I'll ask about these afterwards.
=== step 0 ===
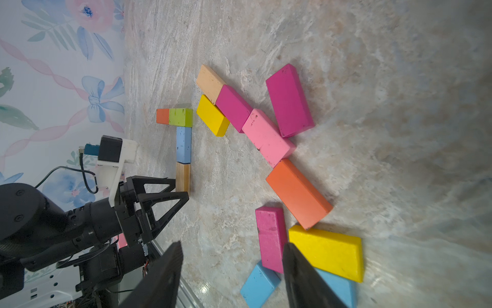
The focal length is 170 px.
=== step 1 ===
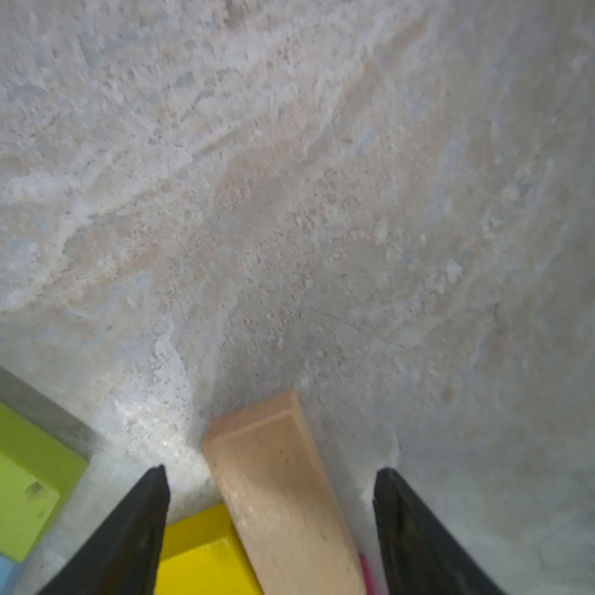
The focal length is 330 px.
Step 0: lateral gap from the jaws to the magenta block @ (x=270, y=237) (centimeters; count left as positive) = -3.7
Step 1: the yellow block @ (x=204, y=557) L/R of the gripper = left
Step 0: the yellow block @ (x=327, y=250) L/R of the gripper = right
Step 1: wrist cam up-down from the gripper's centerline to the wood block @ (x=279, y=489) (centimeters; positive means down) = 0.4
